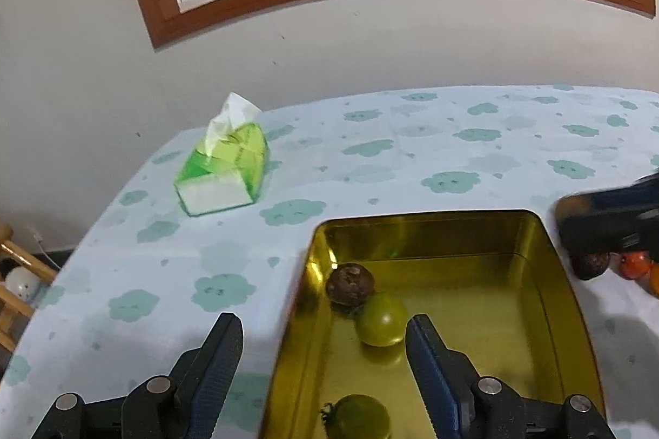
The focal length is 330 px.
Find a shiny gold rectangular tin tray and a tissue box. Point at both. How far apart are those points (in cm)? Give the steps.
Shiny gold rectangular tin tray: at (487, 275), depth ~ 23.9 cm
Tissue box: at (220, 180), depth ~ 37.0 cm
Offset in the image plane ~ 26.6 cm
Depth offset = 37.0 - 23.9 = 13.1 cm
Straight-line distance = sqrt(offset in the image plane**2 + depth offset**2) = sqrt(26.6**2 + 13.1**2) = 29.7 cm
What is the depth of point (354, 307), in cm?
24.6
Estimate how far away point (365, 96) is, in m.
0.598
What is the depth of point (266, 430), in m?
0.143
